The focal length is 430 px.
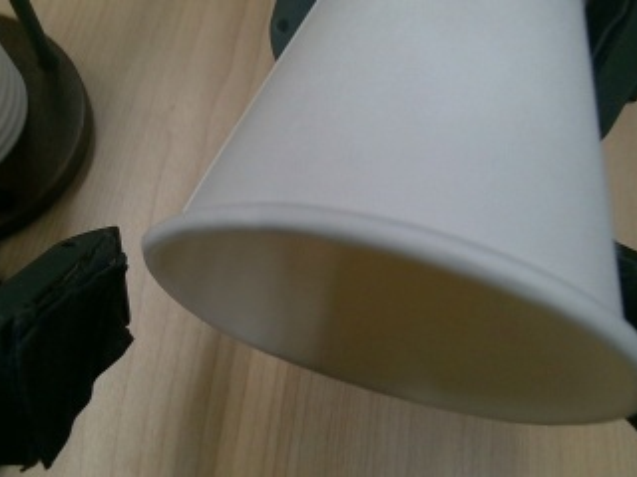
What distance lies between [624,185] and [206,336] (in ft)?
0.70

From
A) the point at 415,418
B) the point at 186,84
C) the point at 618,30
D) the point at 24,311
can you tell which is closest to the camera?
the point at 24,311

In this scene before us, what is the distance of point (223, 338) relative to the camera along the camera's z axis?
0.16 meters

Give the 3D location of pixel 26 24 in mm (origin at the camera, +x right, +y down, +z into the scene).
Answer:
(-110, -81, 153)

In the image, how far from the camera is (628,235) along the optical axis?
21.5 centimetres

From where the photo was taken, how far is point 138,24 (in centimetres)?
20.1

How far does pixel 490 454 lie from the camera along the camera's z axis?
170 mm

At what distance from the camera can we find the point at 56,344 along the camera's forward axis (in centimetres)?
6.3

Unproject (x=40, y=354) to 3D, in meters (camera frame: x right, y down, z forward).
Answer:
(-0.040, 0.017, 0.059)

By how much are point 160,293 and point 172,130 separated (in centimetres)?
7.3

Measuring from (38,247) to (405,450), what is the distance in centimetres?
16.1

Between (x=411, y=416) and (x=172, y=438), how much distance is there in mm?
89

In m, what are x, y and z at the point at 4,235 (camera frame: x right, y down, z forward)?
(-0.120, -0.001, 0.156)

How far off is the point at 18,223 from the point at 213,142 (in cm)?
8.4

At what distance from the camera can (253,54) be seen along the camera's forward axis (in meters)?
0.21

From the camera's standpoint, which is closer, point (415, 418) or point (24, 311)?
point (24, 311)

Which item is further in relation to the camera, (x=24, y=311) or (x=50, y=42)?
(x=50, y=42)

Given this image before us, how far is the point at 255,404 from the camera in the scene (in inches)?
6.23

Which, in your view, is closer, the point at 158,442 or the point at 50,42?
the point at 158,442

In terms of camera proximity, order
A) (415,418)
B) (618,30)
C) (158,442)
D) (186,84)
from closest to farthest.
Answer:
(618,30)
(158,442)
(415,418)
(186,84)

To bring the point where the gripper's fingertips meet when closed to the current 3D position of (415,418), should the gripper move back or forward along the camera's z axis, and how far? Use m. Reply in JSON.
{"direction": "forward", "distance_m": 0.056}

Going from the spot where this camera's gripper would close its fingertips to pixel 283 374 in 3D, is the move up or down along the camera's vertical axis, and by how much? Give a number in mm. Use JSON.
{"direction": "down", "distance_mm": 50}

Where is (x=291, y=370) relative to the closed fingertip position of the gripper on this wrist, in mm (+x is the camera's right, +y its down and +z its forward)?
(-11, 49, 53)

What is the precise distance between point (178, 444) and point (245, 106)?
144mm

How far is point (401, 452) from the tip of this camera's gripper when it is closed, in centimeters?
9.8

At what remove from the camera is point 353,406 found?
0.17m

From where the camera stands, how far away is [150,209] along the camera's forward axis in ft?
0.57
